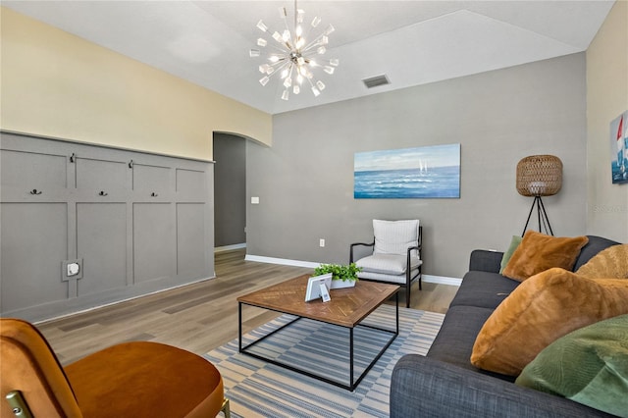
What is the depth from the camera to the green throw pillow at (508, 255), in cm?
267.2
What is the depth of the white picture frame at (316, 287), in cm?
219.4
